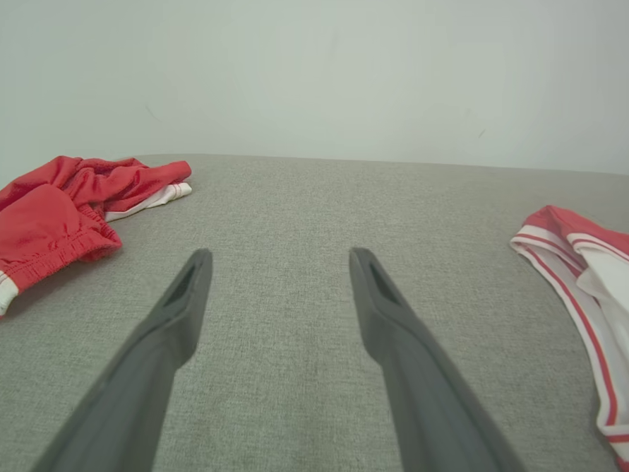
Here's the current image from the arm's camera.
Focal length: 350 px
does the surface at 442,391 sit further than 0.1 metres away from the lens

no

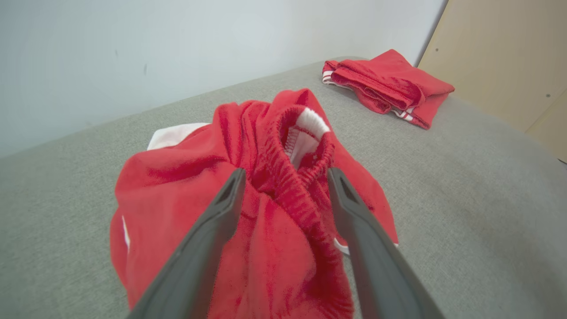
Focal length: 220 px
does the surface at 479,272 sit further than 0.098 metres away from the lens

yes

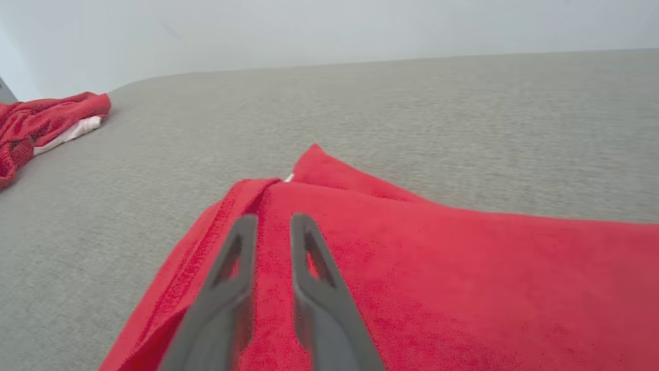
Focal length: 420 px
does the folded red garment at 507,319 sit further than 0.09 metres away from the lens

yes

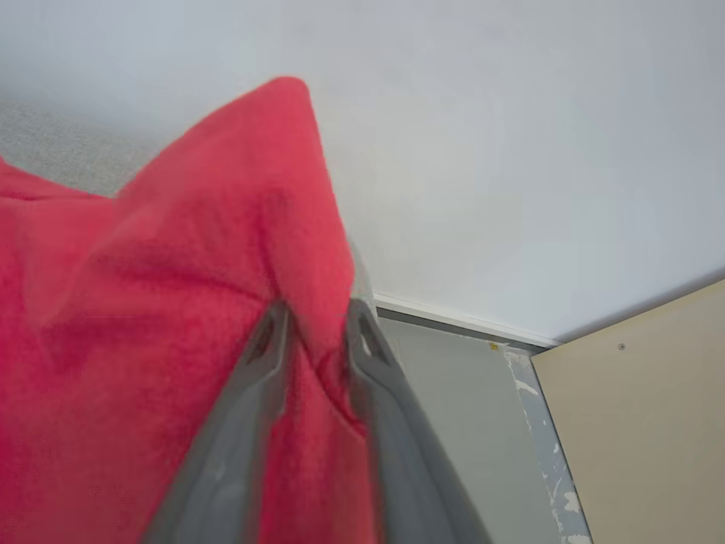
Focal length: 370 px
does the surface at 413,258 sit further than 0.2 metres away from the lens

yes

